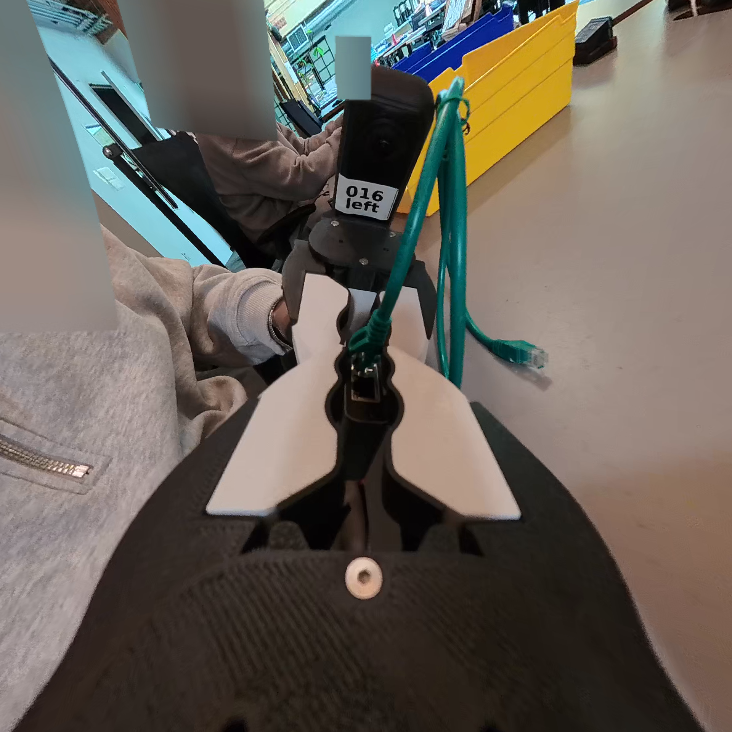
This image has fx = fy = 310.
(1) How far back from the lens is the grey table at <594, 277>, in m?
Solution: It's 0.229 metres away.
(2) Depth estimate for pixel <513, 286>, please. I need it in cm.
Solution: Close to 26.6 centimetres.
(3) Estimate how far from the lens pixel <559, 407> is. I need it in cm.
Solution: It's 18.2 centimetres away.
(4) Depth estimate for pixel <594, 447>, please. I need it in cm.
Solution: About 16.0 centimetres from the camera.
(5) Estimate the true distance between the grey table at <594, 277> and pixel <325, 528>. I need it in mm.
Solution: The distance is about 264 millimetres.
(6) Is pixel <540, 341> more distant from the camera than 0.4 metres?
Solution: no
